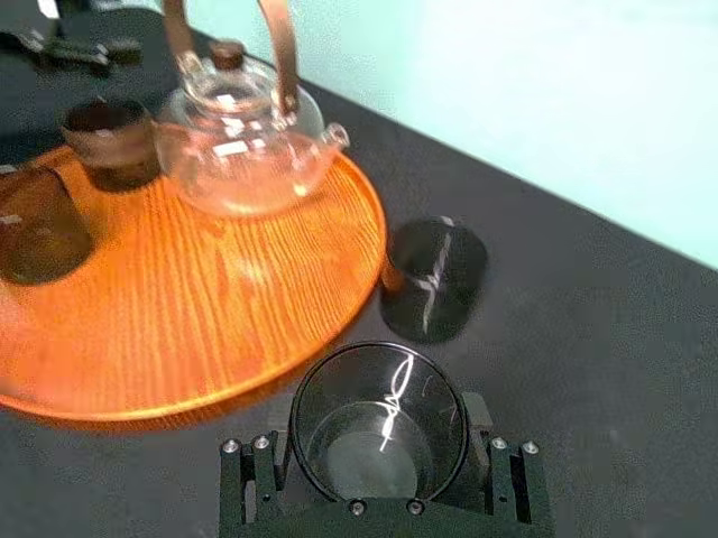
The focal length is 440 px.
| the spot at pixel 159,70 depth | 60.2 centimetres. |
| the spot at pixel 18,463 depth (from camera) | 23.4 centimetres. |
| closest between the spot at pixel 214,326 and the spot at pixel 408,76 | The spot at pixel 214,326. |
